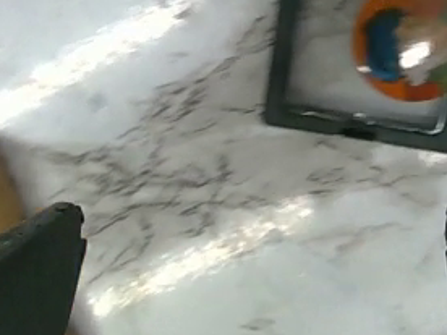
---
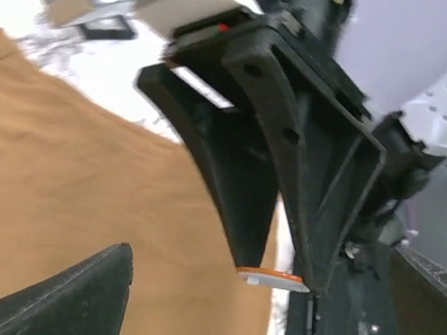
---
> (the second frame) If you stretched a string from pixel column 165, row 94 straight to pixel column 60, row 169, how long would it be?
0.235m
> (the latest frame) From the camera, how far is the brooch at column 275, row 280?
0.227m
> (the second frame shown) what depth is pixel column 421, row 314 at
0.109m
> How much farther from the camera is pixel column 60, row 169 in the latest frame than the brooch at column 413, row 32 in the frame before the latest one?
0.223m
